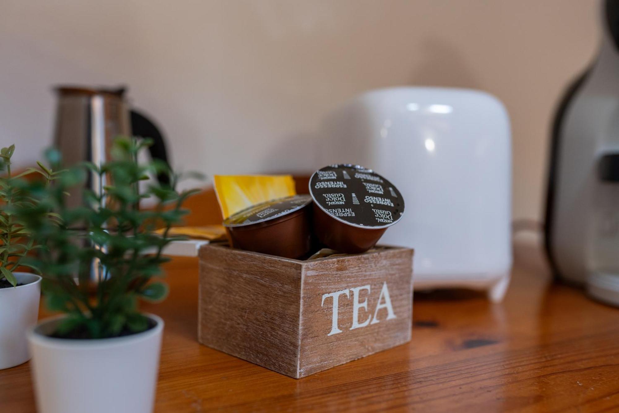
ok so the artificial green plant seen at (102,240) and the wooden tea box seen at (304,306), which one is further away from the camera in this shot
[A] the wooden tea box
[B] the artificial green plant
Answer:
[A]
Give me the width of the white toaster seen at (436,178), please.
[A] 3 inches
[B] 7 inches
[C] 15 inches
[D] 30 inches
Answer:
[B]
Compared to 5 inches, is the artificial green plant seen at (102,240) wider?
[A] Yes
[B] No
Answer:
[B]
